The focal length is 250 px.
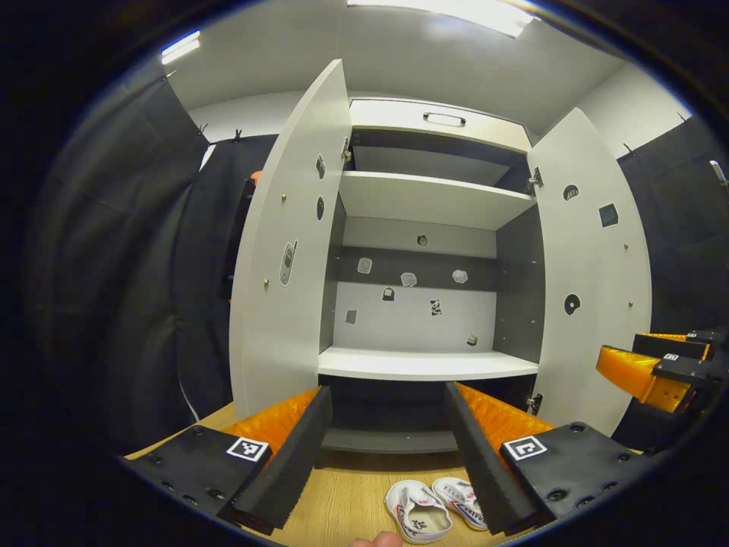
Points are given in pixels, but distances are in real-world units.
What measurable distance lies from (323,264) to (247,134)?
114.5cm

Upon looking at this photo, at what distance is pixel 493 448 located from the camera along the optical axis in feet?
0.211

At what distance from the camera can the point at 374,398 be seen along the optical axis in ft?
2.132

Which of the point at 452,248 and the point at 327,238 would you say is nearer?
the point at 327,238

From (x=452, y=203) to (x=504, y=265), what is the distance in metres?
0.276

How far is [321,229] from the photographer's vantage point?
417mm

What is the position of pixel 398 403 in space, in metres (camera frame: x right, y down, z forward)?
(0.094, 0.446, 0.636)

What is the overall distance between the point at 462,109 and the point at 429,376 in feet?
2.537

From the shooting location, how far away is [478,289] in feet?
2.345

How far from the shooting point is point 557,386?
1.009ft

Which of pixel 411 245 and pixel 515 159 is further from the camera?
pixel 411 245

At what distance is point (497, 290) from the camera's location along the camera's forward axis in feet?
2.298

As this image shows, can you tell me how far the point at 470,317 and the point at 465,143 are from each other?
587 millimetres

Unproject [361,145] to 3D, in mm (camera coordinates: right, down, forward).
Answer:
(-16, -415, 607)

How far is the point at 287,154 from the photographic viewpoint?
22.3cm

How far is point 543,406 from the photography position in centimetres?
32.8

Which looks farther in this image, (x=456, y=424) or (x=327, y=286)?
(x=327, y=286)
